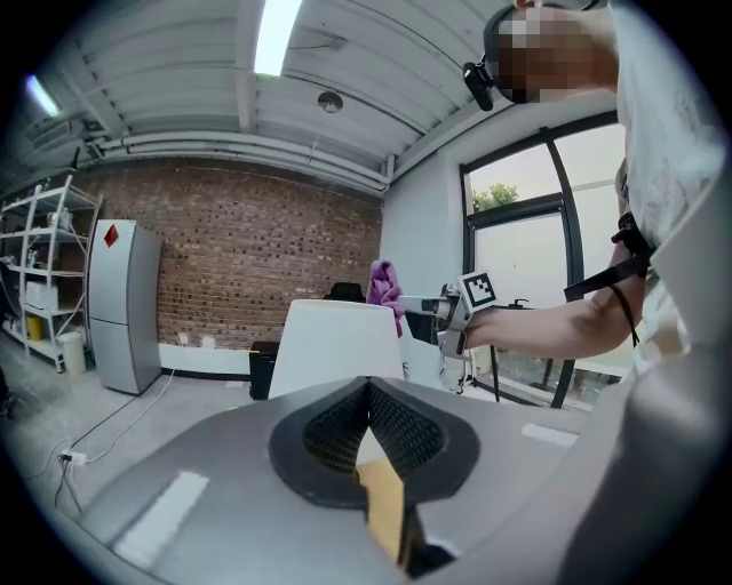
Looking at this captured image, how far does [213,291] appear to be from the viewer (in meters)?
1.466

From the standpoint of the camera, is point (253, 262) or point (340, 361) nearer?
point (340, 361)

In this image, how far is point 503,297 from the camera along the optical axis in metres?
1.165

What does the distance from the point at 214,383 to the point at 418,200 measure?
301.1cm

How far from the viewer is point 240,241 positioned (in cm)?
158.0

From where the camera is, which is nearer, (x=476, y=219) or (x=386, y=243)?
(x=476, y=219)

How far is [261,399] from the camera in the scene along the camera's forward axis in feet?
4.385

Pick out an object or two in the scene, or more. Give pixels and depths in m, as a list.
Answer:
- shade (337,349): 0.179 m
- cloth (383,287): 0.284 m

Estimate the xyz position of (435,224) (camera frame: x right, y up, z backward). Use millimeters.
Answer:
(678, 653, -1546)

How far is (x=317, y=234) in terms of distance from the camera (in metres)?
1.964

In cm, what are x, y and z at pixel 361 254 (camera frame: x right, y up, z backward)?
(-4.2, 49.3, -223.6)

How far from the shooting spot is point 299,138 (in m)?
1.575

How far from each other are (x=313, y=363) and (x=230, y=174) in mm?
2409

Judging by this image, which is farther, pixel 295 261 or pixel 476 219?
pixel 295 261

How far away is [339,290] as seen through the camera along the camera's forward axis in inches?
71.07

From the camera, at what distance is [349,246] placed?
215.7cm

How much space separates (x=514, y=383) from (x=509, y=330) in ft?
4.938

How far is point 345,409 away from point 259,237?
2068mm
